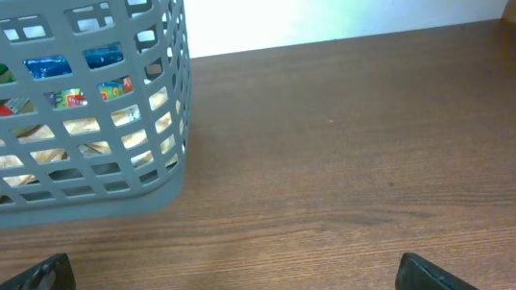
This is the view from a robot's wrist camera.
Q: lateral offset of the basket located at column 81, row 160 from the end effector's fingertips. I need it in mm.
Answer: 127 millimetres to the left.
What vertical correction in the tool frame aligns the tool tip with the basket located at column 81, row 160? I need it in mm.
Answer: 37 millimetres down.
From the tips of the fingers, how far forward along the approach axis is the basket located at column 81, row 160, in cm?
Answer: About 15.3 centimetres.
